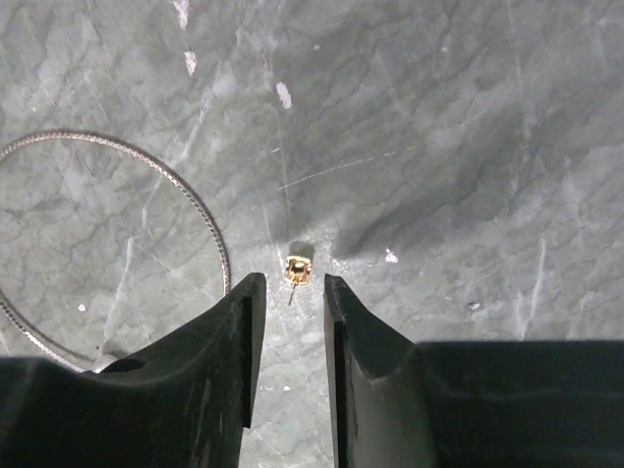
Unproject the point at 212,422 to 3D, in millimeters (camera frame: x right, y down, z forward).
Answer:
(-17, 32, 76)

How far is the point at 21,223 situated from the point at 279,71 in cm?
12.2

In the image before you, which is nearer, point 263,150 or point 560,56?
point 560,56

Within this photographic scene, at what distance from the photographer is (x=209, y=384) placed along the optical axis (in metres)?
0.074

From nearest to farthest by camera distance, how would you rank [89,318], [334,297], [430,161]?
[334,297] → [430,161] → [89,318]

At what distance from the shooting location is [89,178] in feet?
0.535

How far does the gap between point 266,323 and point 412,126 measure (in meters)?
0.096

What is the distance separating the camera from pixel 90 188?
0.540 feet

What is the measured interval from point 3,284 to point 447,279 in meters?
0.187

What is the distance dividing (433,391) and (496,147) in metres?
0.122

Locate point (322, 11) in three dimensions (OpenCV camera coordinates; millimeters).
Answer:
(3, -65, 128)

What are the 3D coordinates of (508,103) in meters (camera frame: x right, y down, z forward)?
(0.059, -0.039, 0.132)

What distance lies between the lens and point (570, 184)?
0.140 meters

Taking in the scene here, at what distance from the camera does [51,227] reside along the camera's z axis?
0.574 ft

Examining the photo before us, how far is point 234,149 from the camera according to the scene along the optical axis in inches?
5.92

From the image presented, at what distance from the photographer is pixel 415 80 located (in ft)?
0.437

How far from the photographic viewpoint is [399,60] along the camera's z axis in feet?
0.431

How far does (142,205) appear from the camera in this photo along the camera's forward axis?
0.541ft

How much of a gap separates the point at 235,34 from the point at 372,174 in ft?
0.202

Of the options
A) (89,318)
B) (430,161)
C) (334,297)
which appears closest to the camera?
(334,297)

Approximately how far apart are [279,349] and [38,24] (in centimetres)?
14.6

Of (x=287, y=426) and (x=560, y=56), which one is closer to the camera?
(x=560, y=56)

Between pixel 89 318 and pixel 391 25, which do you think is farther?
pixel 89 318
